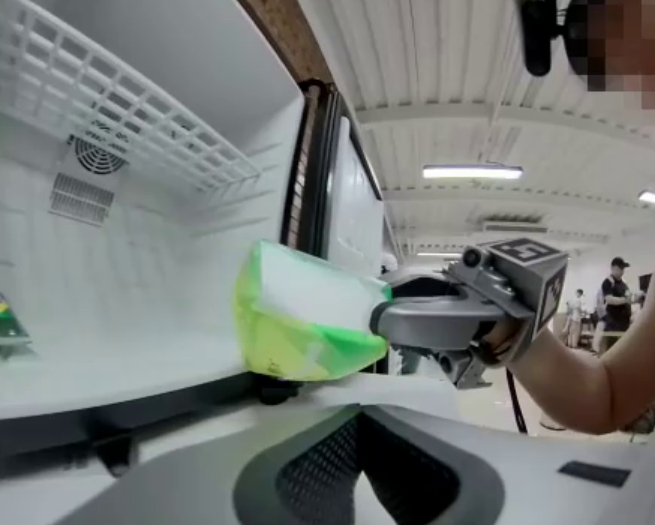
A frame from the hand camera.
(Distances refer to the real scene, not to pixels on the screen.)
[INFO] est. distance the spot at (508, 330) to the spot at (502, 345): 1.7 centimetres.
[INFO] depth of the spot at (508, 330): 14.0 centimetres.
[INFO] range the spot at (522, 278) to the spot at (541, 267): 1.8 centimetres.
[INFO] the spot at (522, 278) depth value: 14.1 centimetres.
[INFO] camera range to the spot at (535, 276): 12.8 centimetres.
